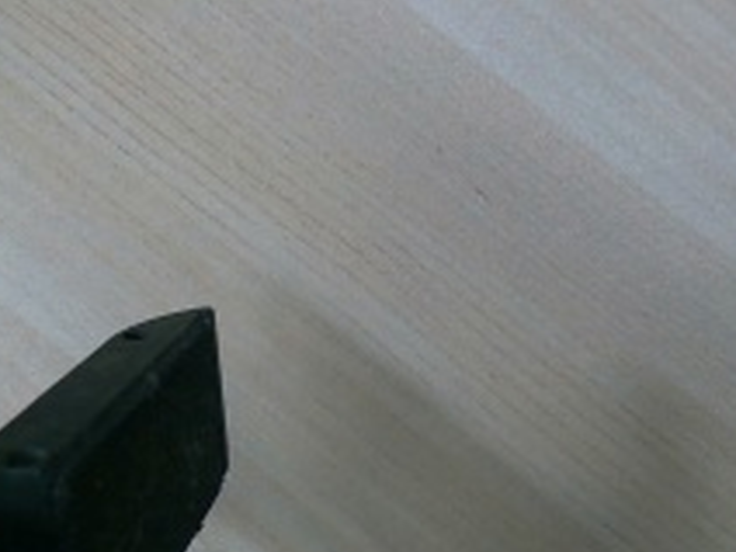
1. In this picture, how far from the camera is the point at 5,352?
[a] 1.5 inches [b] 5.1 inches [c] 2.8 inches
b
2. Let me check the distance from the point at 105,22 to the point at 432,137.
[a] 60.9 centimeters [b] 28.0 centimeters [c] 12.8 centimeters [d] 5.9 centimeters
d
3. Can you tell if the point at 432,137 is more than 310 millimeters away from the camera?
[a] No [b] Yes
a
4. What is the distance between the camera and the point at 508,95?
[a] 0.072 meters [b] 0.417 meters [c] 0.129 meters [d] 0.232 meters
c
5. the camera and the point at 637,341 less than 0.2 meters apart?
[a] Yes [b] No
a
